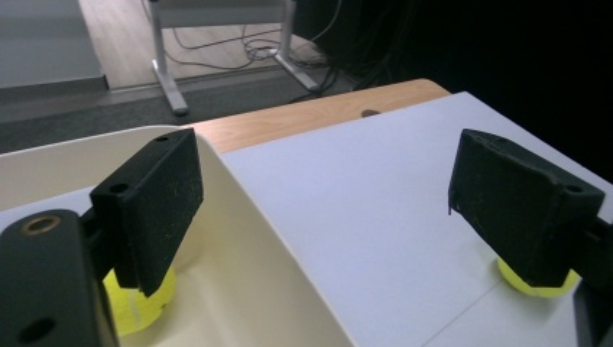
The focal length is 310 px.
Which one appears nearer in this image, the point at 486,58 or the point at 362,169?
the point at 362,169

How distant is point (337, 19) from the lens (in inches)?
73.86

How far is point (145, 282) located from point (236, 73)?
200.5 centimetres

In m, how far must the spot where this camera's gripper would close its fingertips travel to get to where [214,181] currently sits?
0.122

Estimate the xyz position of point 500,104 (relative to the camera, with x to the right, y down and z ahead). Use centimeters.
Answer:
(78.2, -27.7, 125.1)

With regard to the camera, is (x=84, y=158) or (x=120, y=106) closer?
(x=84, y=158)

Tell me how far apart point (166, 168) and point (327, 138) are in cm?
39.6

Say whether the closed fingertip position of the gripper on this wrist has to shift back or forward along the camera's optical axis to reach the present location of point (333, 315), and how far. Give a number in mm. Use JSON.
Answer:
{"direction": "forward", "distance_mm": 25}

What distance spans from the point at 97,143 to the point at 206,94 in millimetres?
1621

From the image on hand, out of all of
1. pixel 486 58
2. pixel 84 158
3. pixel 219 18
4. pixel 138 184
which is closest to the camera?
pixel 138 184

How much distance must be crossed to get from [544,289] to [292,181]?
282 mm

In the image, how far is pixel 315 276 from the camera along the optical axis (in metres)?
0.304

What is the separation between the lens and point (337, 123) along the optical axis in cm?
54.2

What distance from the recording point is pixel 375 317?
0.286 m

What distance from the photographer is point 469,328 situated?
0.968 ft

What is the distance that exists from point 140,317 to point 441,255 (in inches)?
11.85

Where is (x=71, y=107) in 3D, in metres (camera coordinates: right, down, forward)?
(-1.082, -0.304, 1.434)

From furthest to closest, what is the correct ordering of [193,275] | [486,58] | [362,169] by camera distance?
1. [486,58]
2. [362,169]
3. [193,275]

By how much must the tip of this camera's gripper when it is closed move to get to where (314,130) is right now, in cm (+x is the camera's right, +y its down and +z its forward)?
(0.8, -6.0, 36.5)

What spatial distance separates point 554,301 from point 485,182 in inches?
14.03

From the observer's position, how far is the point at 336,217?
14.29 inches

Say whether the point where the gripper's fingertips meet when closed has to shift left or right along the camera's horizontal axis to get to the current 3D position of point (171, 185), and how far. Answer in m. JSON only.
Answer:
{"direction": "left", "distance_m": 0.040}

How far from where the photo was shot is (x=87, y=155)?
0.625 feet

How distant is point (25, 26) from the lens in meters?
1.273

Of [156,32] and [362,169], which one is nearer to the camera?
[362,169]

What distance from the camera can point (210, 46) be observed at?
2113mm

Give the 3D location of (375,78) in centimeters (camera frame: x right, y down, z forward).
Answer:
(37.0, -51.0, 168.2)
